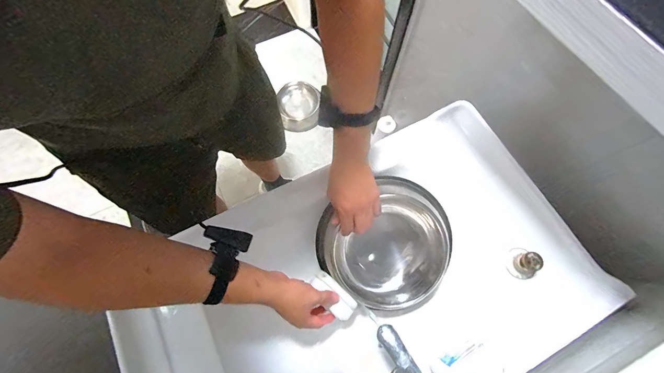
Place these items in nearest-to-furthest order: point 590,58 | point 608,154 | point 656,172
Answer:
1. point 590,58
2. point 656,172
3. point 608,154

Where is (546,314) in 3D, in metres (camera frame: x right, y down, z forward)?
(0.383, 0.228, 0.544)

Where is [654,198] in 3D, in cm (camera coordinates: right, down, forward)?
(54.0, 2.1, 51.2)

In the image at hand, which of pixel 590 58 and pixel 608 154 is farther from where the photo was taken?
pixel 608 154

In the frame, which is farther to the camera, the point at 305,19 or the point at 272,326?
the point at 305,19

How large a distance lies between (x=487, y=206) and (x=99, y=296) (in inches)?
25.44

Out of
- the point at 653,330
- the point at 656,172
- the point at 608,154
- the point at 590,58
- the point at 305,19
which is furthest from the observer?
the point at 305,19

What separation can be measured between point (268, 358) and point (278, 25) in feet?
5.587

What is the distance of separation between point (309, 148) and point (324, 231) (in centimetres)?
88.6

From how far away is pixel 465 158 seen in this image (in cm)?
65.8

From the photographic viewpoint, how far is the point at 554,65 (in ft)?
1.832

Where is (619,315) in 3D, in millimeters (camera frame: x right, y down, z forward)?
(461, 206, 489)

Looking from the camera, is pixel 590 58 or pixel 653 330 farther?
pixel 653 330

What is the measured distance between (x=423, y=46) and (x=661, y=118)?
721 mm

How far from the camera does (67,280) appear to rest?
293mm

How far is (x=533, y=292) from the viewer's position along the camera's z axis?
564 mm

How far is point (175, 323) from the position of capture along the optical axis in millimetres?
530

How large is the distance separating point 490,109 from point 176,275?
2.624ft

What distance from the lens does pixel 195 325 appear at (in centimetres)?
53.6

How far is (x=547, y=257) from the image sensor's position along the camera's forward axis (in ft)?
1.867

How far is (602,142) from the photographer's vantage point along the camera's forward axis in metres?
0.551

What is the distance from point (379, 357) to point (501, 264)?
0.301 m

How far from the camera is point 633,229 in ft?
1.835
